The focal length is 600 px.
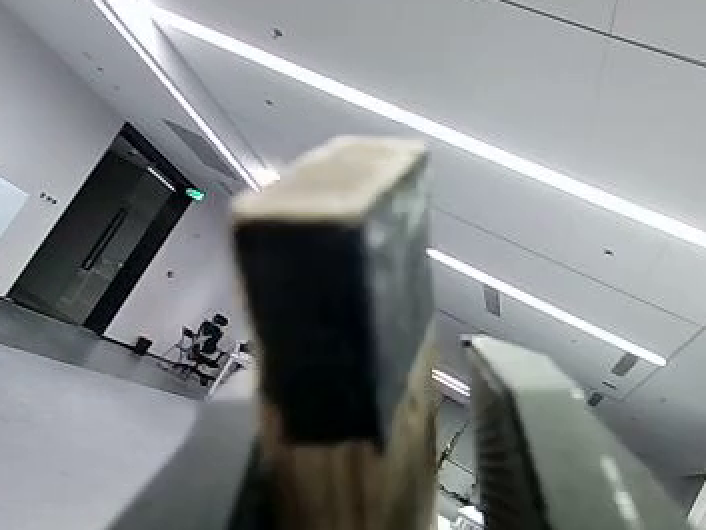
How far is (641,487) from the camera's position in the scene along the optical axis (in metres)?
0.07

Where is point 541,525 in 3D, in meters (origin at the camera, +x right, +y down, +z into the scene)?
(0.019, 0.026, 0.059)

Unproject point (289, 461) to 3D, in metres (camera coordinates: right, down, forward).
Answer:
(-0.007, 0.021, 0.061)

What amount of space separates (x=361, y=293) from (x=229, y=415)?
3.0 cm

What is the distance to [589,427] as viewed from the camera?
73 mm

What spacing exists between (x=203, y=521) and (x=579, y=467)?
41mm

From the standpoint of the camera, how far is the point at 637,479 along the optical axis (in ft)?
0.22

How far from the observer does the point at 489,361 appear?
82 mm

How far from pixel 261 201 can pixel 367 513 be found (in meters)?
0.03

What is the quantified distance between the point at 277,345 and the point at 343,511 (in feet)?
0.07

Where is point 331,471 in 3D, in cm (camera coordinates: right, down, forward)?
(-0.2, 2.2, 6.1)

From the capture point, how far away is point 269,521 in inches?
2.53

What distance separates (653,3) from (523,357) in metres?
2.30

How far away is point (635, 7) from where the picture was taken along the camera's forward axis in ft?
6.76

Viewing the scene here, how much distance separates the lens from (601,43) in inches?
88.42

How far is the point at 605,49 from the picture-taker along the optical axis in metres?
2.25

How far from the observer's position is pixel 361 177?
0.214 ft
